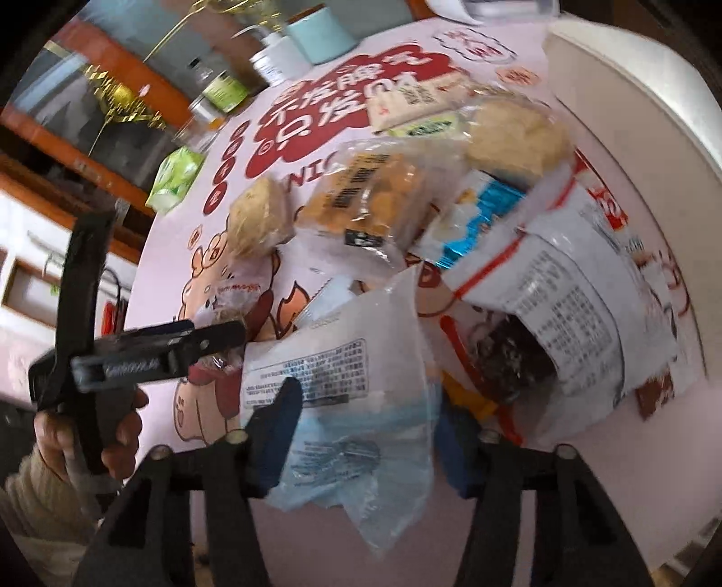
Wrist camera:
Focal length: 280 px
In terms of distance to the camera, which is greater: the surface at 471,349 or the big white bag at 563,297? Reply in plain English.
Checking the surface at 471,349 against the big white bag at 563,297, the farther from the camera turns out to be the surface at 471,349.
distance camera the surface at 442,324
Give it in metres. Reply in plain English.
The surface at 442,324 lies at roughly 0.155 metres from the camera.
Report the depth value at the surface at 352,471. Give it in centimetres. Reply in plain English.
From the lens, the surface at 352,471 is about 11.1 centimetres away.
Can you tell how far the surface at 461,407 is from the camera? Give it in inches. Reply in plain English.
The surface at 461,407 appears at a camera distance of 3.7 inches.
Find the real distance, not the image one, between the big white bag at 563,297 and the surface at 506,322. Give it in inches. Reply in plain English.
Between the big white bag at 563,297 and the surface at 506,322, the distance is 1.6 inches.
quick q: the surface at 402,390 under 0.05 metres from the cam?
no
